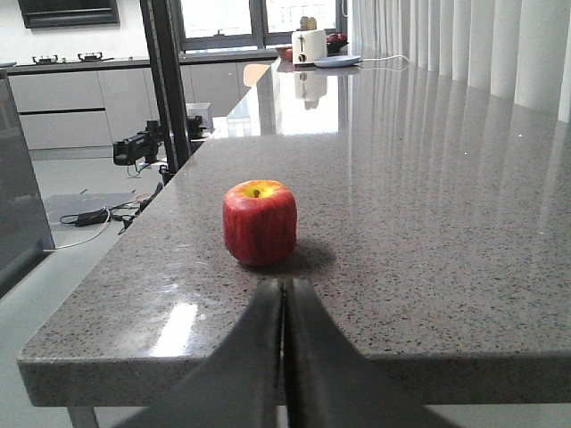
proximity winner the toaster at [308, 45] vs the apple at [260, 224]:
The apple.
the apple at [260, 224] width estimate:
60mm.
